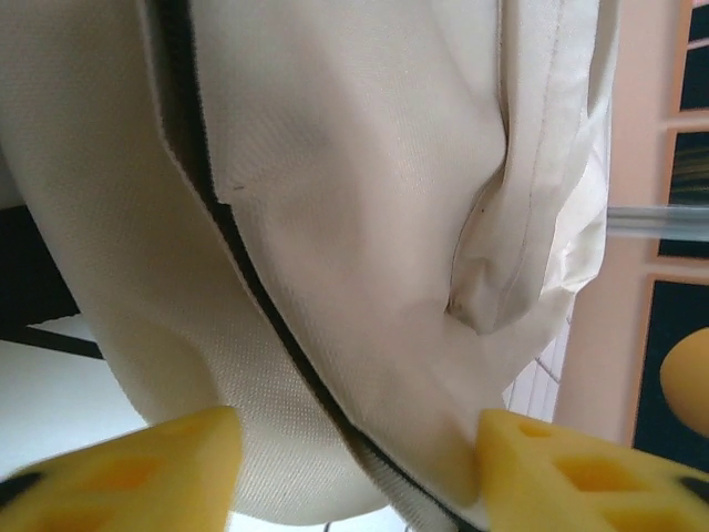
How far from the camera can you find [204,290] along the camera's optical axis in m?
0.092

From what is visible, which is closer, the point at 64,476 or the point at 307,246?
the point at 64,476

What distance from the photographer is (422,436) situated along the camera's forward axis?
9.0 centimetres

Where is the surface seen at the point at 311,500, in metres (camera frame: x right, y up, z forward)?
(-0.010, -0.060, 0.112)

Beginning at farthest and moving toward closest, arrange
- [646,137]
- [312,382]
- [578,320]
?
[578,320] → [646,137] → [312,382]

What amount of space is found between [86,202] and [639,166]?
30.34 inches

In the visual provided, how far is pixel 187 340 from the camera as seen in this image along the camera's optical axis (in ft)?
0.304

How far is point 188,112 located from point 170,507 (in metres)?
0.065

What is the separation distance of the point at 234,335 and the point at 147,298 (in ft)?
0.063

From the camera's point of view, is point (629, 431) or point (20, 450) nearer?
point (20, 450)

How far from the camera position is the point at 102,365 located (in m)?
0.114

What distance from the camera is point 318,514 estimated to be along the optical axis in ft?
0.383

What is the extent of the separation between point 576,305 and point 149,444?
33.10 inches

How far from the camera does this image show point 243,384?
0.312 feet

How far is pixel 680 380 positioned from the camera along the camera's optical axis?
2.239 ft

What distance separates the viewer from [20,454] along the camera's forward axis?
10.1cm

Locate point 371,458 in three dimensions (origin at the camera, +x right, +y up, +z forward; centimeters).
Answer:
(0.4, -3.8, 8.7)

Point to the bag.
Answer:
(366,222)
